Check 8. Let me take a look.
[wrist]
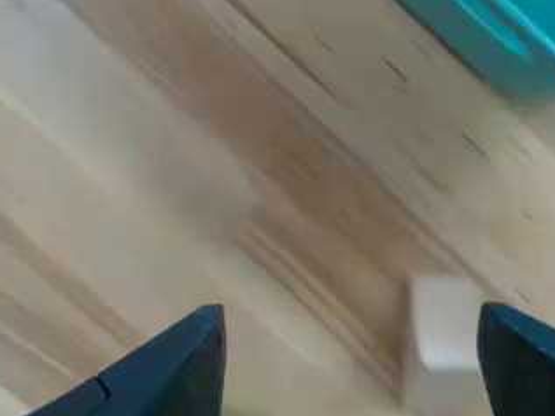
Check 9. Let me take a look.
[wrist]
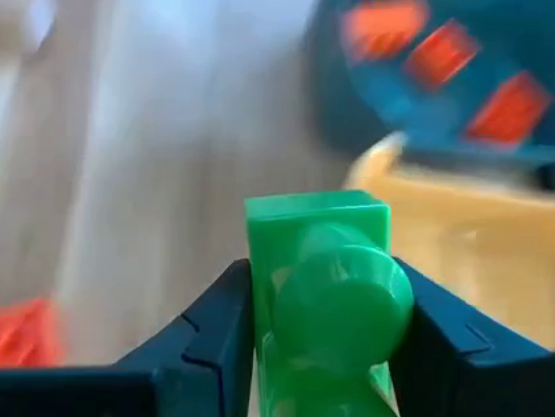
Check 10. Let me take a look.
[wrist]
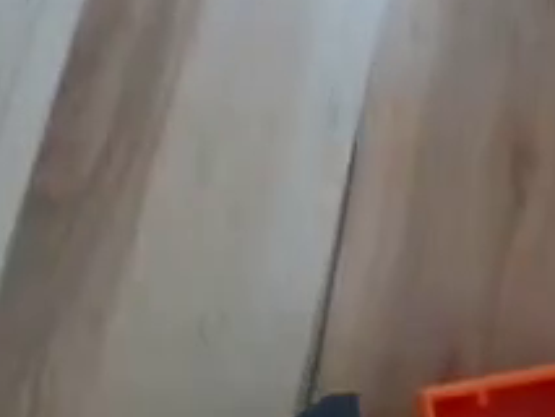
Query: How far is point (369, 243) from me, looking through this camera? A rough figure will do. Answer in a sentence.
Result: In this image, the depth of point (369, 243) is roughly 13 cm.
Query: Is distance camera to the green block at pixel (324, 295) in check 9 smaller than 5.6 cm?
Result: nope
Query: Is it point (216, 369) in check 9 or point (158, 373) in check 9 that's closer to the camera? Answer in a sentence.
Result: Of the two, point (216, 369) in check 9 and point (158, 373) in check 9, the one nearest the camera is point (158, 373) in check 9.
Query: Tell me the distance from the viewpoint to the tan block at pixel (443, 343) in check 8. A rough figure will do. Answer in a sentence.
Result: The tan block at pixel (443, 343) in check 8 has a depth from the camera of 22 cm.
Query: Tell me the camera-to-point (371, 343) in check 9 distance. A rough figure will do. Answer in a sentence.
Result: The estimated depth of point (371, 343) in check 9 from the camera is 8 cm.
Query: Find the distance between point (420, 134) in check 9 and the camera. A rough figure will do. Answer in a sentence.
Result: Point (420, 134) in check 9 is at a depth of 31 cm.
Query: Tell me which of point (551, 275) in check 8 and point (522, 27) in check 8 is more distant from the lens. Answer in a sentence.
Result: Out of point (551, 275) in check 8 and point (522, 27) in check 8, the one further from the camera is point (551, 275) in check 8.
